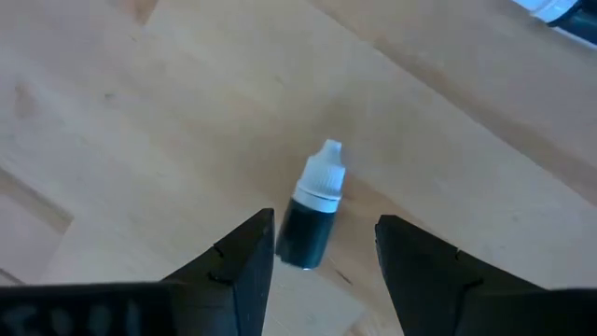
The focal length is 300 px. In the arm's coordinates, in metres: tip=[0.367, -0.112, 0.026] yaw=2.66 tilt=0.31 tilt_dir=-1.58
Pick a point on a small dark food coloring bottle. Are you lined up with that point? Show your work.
Small dark food coloring bottle: pixel (310, 215)
Spot straight below the gripper: (329, 222)
Error right in the picture: about -0.007 m
Error up in the picture: about 0.003 m
Picture right, in the arm's axes = (cos(yaw), sin(yaw)) = (cos(2.66), sin(2.66)) = (-0.886, 0.463)
Picture up, in the arm's axes = (-sin(yaw), cos(yaw)) = (-0.463, -0.886)
Move = error right * picture right + error up * picture up = -0.007 * (-0.886, 0.463) + 0.003 * (-0.463, -0.886) = (0.005, -0.006) m
New position = tip + move = (0.367, -0.112) + (0.005, -0.006) = (0.372, -0.118) m
Distance to move = sqrt(0.005^2 + (-0.006)^2) = 0.008 m
Lined up (within 0.02 m)? 0.008 < 0.02, so yes
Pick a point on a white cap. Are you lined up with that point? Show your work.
White cap: pixel (318, 190)
Spot straight below the gripper: (329, 222)
Error right in the picture: about -0.005 m
Error up in the picture: about 0.011 m
Picture right, in the arm's axes = (cos(yaw), sin(yaw)) = (cos(2.66), sin(2.66)) = (-0.886, 0.463)
Picture up, in the arm's axes = (-sin(yaw), cos(yaw)) = (-0.463, -0.886)
Move = error right * picture right + error up * picture up = -0.005 * (-0.886, 0.463) + 0.011 * (-0.463, -0.886) = (-0.001, -0.012) m
New position = tip + move = (0.367, -0.112) + (-0.001, -0.012) = (0.366, -0.124) m
Distance to move = sqrt((-0.001)^2 + (-0.012)^2) = 0.012 m
Lined up (within 0.02 m)? 0.012 < 0.02, so yes
